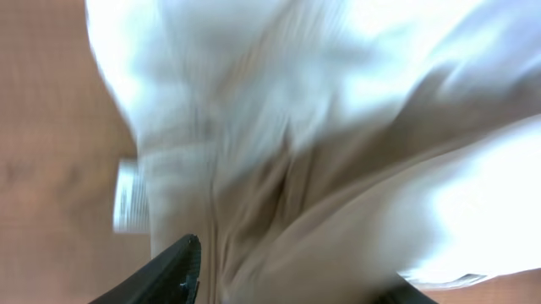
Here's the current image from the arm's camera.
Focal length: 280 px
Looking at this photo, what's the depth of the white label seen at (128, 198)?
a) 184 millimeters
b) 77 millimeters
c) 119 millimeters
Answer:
a)
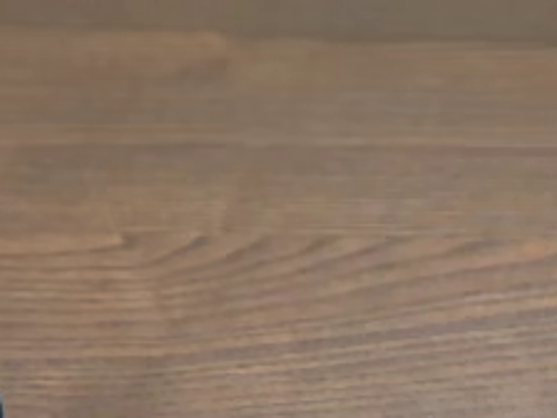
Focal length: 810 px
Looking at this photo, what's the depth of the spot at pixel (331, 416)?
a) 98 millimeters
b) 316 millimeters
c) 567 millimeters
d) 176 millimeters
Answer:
b)
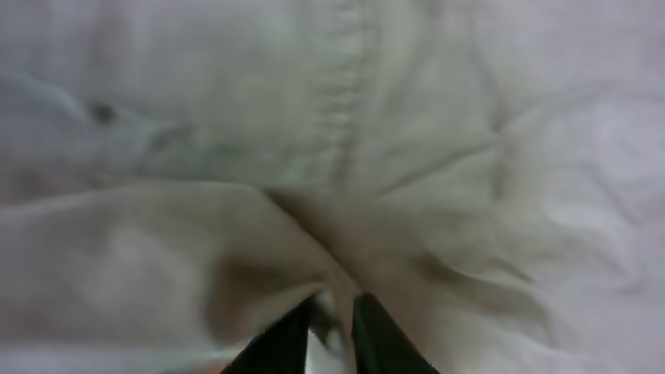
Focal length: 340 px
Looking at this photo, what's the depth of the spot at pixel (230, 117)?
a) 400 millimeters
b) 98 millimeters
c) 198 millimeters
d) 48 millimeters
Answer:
c)
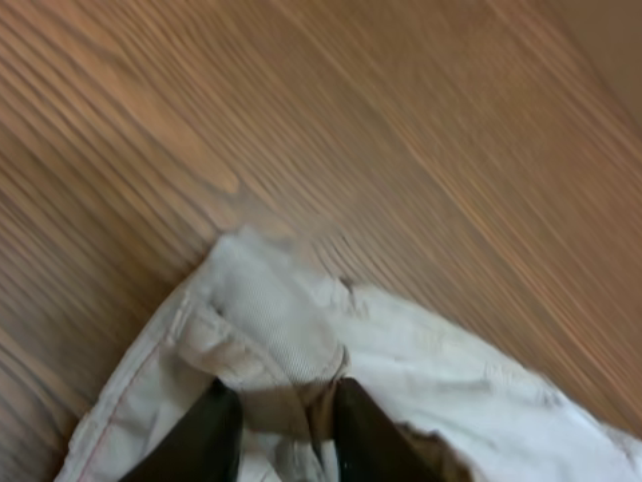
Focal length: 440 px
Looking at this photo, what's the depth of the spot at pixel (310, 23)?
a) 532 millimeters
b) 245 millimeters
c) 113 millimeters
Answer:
b)
